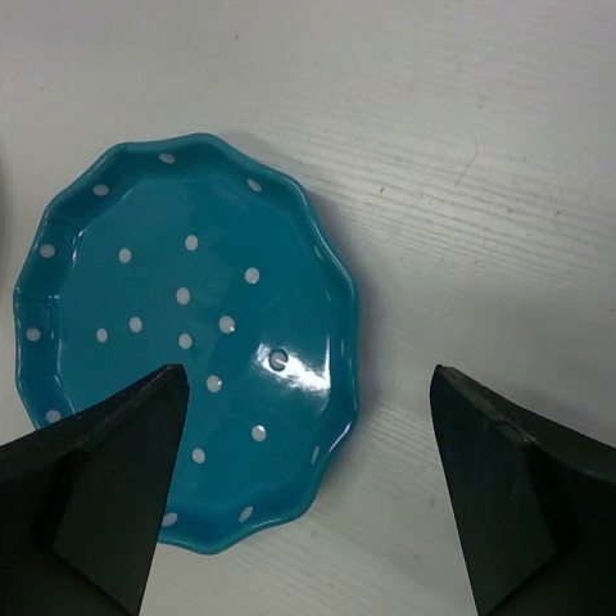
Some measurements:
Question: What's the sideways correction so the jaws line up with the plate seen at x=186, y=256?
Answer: 5.9 cm to the left

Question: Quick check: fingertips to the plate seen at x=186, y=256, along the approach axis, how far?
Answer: 9.8 cm

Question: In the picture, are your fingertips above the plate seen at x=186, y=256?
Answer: no

